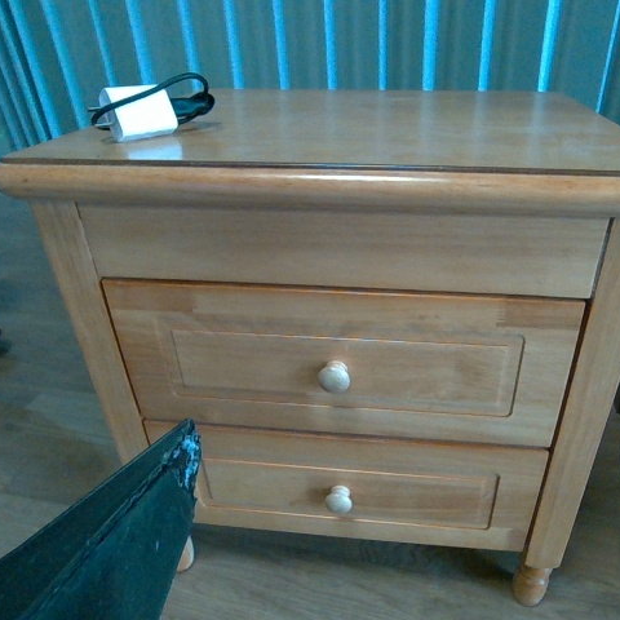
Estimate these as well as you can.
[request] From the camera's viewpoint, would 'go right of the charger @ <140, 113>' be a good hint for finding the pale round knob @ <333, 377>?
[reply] yes
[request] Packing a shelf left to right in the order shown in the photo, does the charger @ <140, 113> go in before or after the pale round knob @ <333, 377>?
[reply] before
